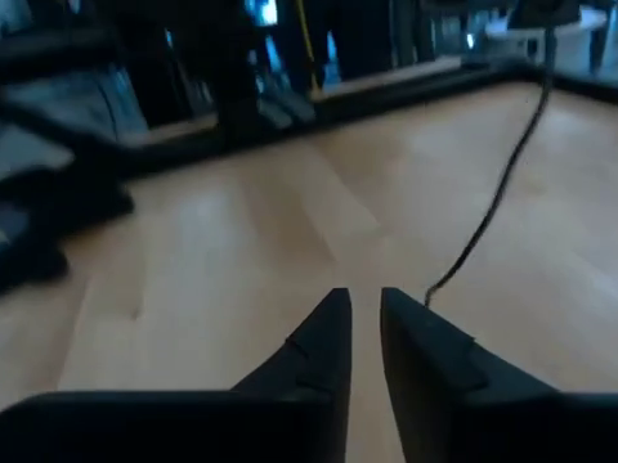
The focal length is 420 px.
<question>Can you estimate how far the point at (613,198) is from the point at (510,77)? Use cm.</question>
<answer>~30.9 cm</answer>
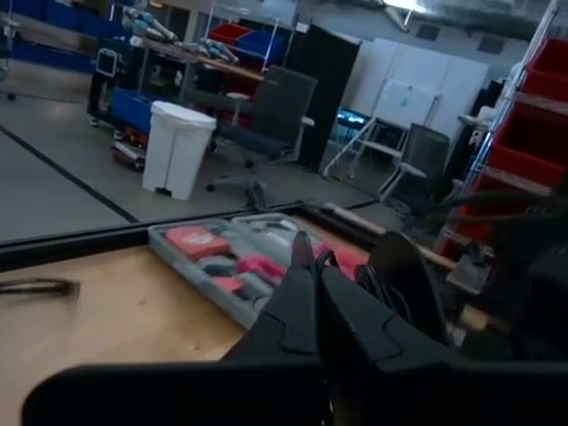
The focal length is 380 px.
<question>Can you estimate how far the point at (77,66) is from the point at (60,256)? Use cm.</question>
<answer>~527.5 cm</answer>
